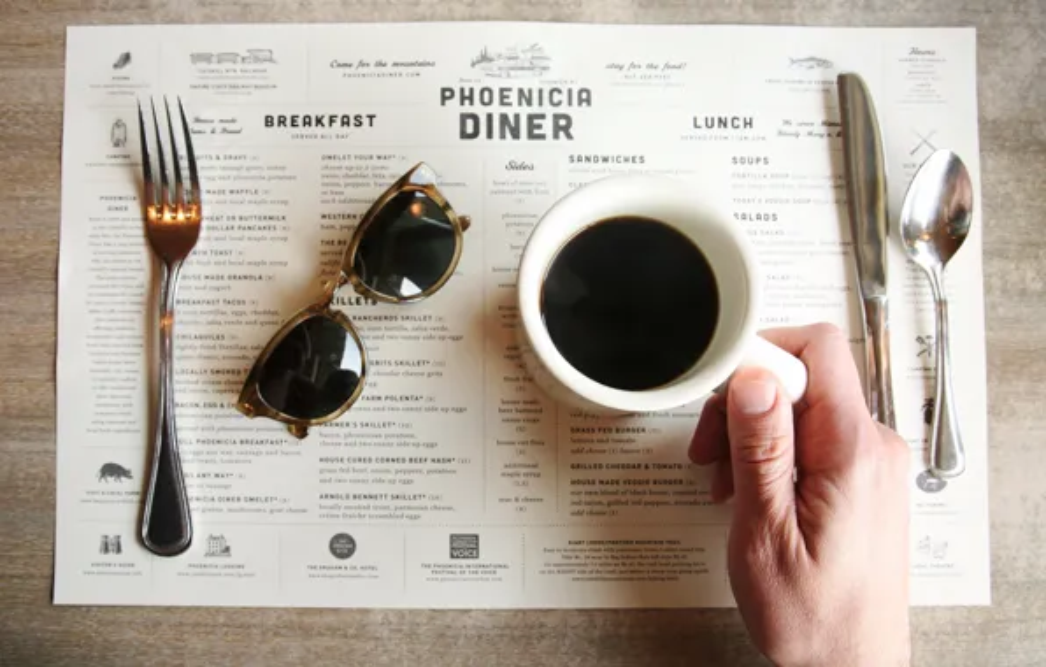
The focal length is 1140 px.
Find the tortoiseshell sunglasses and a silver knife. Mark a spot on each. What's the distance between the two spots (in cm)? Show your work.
Tortoiseshell sunglasses: pixel (374, 271), depth ≈ 51.5 cm
Silver knife: pixel (867, 234), depth ≈ 52.7 cm
Difference in the image plane ≈ 22.7 cm
Depth difference = 52.7 − 51.5 = 1.2 cm
Distance = √(difference in the image plane² + depth difference²) = √(22.7² + 1.2²) = 22.7 cm
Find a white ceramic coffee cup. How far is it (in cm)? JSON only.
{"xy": [727, 279], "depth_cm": 44.4}
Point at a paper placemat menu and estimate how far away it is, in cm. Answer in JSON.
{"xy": [455, 353], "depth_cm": 53.1}
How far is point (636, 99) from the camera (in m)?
0.536
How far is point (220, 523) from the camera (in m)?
0.528
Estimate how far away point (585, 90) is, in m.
0.536
